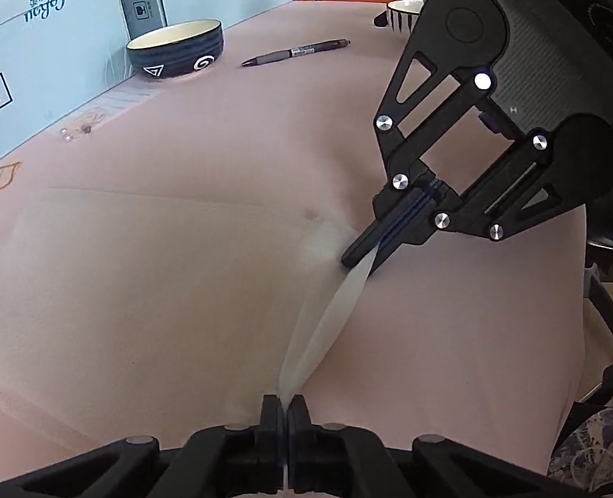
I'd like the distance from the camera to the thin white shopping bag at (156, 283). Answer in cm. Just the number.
22.8

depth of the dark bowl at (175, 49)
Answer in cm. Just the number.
43.6

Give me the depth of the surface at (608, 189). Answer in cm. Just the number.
18.6

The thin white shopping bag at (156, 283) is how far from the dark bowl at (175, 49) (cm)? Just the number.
32.0

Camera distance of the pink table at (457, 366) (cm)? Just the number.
17.8

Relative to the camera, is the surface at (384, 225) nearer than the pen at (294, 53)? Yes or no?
yes

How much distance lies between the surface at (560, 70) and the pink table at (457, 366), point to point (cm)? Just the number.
14.7

